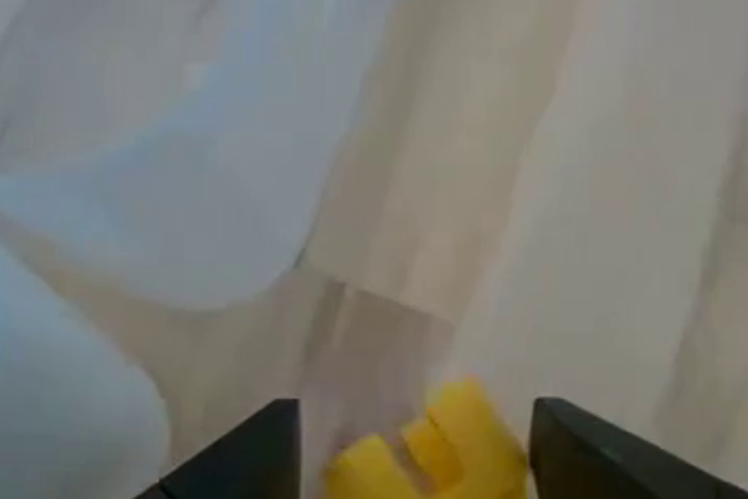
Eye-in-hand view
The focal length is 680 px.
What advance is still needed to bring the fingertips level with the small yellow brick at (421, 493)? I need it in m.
0.010m.
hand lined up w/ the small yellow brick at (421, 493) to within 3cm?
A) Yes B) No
A
